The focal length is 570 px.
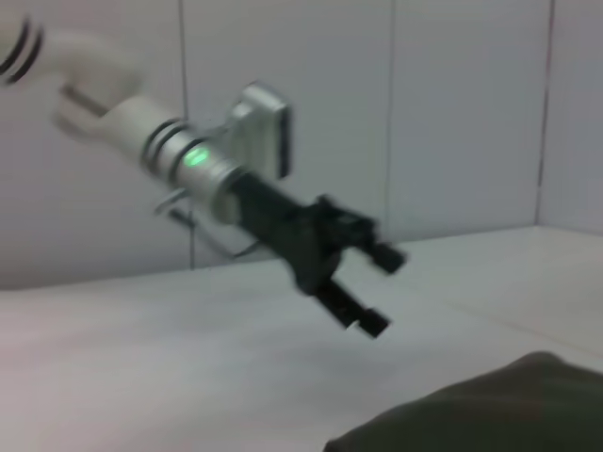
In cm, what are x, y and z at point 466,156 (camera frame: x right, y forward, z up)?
(33.0, 118.5, 14.6)

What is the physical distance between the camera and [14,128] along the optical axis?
0.78 m

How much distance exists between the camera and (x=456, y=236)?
46.74 inches

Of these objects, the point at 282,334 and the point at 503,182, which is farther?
the point at 503,182

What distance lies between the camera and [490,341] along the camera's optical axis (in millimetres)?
579

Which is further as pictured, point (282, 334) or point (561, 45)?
point (561, 45)

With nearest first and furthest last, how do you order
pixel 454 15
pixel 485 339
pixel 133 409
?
pixel 133 409
pixel 485 339
pixel 454 15

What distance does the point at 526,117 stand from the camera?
4.056 ft

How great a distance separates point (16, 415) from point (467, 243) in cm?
87.4

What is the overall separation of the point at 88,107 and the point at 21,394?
0.831 ft

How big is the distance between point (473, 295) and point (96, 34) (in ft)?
2.08

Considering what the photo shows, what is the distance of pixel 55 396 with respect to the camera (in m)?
0.46

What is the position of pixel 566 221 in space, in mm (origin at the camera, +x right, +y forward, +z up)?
(555, 1232, 11)

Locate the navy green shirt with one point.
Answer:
(489, 411)

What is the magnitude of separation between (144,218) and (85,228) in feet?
0.28

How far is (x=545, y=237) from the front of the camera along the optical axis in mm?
1176

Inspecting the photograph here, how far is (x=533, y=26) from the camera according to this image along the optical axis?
1200 millimetres

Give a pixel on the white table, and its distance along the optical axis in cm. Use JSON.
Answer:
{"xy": [169, 359], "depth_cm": 53.6}

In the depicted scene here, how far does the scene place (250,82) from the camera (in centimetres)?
93.4
